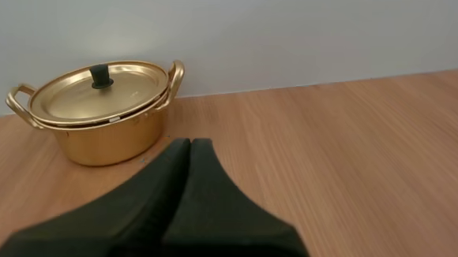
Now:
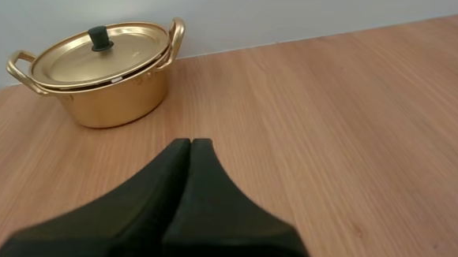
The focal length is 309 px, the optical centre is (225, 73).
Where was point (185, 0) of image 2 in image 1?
[185, 42]
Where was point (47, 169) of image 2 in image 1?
[35, 206]
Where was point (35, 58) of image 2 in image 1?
[34, 91]
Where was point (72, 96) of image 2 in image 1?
[68, 133]
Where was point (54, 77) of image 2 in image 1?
[51, 112]
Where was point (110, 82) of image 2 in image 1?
[108, 121]
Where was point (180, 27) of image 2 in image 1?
[180, 70]
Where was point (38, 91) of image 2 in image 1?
[34, 125]
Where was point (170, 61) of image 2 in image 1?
[167, 103]
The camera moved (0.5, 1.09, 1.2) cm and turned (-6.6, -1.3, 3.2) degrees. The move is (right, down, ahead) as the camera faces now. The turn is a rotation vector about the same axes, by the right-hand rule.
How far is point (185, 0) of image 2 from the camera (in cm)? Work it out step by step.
In image 1: (185, 42)
Lens distortion: small
Without the rotation = (185, 42) rotated by (6.6, 1.3, -3.2) degrees = (189, 8)
Shift in y = 8 − 0 = 8 px, too small to triangulate
Depth by eye ≈ 46.2 cm
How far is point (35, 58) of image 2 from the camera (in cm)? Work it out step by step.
In image 1: (34, 91)
Lens distortion: small
Without the rotation = (34, 91) rotated by (6.6, 1.3, -3.2) degrees = (44, 66)
Shift in x = 44 − 35 = 9 px, too small to triangulate
Depth by eye ≈ 37.9 cm
